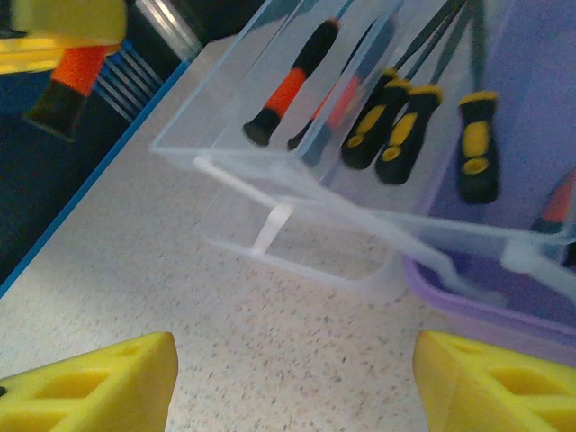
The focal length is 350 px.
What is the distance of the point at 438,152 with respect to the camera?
0.172m

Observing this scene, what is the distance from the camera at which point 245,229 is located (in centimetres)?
33.0

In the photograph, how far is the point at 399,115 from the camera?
0.191 metres

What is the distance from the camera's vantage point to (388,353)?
0.203m

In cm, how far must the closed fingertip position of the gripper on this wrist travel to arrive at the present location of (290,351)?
15.2

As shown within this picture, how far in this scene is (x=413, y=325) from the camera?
0.672ft

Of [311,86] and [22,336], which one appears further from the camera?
[22,336]

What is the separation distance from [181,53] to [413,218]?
77.9 centimetres

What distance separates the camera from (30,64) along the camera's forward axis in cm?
11.9

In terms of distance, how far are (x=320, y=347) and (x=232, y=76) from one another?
19.1 centimetres

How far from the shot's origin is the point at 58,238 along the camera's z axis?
541 millimetres

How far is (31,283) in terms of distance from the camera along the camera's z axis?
1.631 ft

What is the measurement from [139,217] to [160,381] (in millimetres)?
399

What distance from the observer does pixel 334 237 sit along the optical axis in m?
0.271

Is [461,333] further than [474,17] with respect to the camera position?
No

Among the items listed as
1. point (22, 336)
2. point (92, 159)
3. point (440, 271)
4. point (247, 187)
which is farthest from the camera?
point (92, 159)

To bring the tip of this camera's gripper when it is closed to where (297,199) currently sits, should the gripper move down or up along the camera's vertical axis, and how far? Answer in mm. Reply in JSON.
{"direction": "up", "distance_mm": 44}

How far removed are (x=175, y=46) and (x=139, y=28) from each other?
78 mm

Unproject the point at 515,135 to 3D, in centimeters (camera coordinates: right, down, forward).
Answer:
(15.4, -5.7, 23.8)

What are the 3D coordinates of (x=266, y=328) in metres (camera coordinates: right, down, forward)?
(-0.016, 0.079, 0.255)

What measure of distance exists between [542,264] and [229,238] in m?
0.264

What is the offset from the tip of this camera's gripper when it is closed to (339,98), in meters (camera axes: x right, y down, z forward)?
(0.019, -0.085, 0.052)

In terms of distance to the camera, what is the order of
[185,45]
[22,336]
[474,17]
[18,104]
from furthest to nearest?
1. [185,45]
2. [18,104]
3. [22,336]
4. [474,17]

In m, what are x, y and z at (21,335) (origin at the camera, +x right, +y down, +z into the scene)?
(-0.328, 0.142, 0.426)

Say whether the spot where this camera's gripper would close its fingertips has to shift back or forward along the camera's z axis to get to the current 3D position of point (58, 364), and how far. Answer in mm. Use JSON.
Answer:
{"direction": "back", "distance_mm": 21}

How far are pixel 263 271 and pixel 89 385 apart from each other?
219mm
